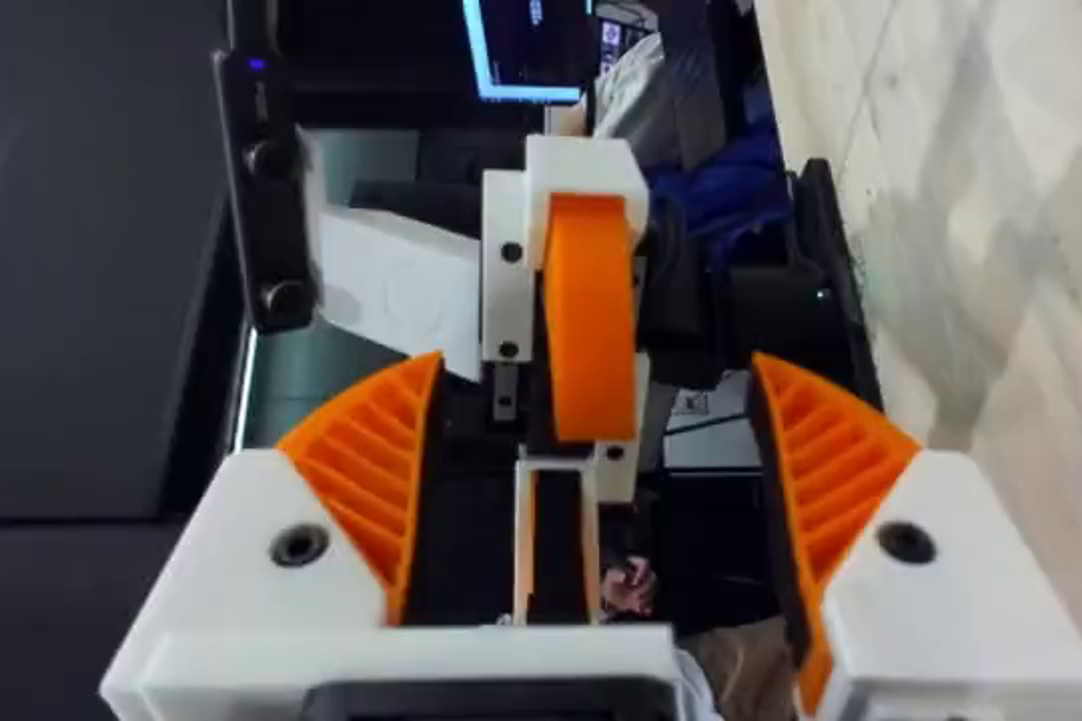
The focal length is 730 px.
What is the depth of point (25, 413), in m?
2.127
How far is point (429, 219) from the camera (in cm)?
33.2
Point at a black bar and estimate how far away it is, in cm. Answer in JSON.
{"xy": [265, 191], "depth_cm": 30.5}
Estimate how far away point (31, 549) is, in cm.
193.8
